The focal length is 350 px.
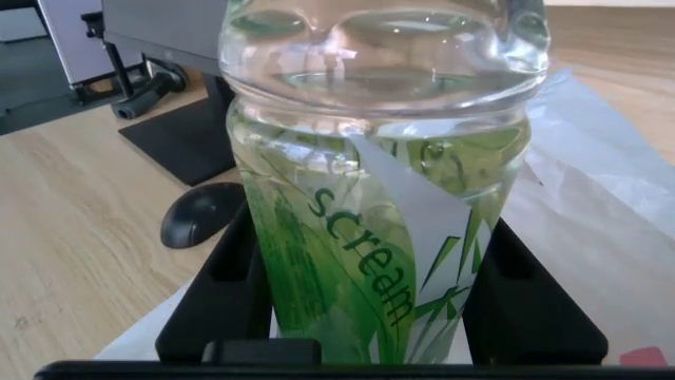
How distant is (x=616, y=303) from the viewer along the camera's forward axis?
0.203 m

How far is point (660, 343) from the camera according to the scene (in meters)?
0.188

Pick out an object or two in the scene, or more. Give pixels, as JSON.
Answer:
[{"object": "bottle", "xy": [385, 211]}]

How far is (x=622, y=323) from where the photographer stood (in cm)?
19.8

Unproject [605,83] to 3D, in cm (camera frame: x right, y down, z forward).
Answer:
(25.4, -9.9, 31.9)

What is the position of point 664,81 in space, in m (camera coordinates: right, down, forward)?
(0.283, -0.093, 0.292)

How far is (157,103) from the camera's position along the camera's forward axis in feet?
1.831

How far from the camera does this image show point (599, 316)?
20.3 centimetres

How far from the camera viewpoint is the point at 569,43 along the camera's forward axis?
0.322 meters

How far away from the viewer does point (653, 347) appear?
0.618 feet

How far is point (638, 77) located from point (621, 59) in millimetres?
22

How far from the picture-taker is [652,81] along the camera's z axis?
0.298m

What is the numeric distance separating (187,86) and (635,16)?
595 mm
